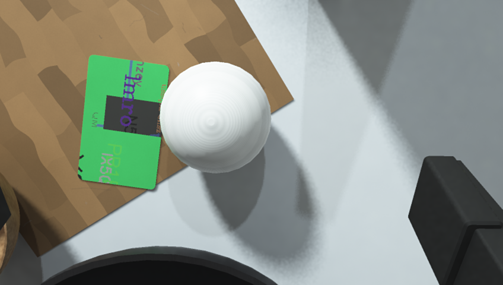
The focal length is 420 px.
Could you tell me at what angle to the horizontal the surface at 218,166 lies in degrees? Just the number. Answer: 53
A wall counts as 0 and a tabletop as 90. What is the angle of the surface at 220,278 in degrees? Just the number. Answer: 50
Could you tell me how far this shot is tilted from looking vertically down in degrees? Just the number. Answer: 7
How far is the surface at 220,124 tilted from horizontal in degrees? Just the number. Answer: 9
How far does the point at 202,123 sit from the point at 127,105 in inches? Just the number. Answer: 3
